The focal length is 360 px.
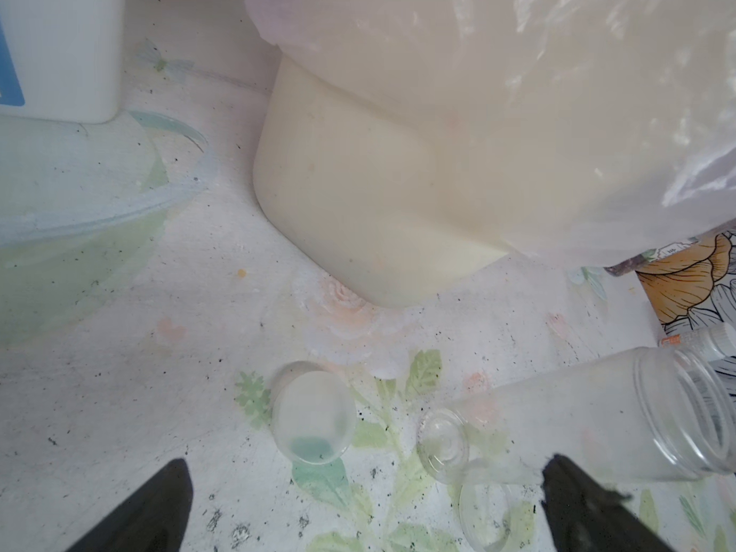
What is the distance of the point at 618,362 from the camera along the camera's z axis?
17.0 cm

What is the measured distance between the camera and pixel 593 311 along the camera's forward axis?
19.28 inches

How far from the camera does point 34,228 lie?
0.210 meters

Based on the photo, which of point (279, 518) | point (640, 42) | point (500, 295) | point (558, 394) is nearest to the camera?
point (640, 42)

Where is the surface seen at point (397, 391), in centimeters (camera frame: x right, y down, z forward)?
(2.3, 8.6, 28.5)

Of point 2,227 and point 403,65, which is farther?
point 2,227

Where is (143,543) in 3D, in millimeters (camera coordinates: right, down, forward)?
(-48, 53, 77)

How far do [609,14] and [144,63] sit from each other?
0.329 metres

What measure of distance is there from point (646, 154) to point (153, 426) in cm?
25.0

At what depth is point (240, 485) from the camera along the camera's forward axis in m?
0.208

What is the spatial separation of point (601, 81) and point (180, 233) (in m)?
0.248

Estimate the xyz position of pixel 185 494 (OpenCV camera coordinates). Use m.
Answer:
(-0.047, 0.053, 0.094)

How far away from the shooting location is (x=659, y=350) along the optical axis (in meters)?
0.163

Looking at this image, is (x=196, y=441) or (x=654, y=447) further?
(x=196, y=441)

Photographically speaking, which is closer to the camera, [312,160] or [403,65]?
[403,65]

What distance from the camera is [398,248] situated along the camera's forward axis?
0.233 metres

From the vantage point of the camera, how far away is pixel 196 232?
0.845 ft

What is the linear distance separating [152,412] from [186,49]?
0.948 ft

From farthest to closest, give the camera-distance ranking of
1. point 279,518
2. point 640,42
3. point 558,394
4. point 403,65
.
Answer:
point 279,518
point 558,394
point 403,65
point 640,42

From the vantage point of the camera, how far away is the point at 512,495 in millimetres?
299

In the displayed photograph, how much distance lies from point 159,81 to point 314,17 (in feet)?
0.689

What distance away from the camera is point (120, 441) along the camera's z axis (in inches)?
7.51

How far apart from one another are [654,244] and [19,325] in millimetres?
299
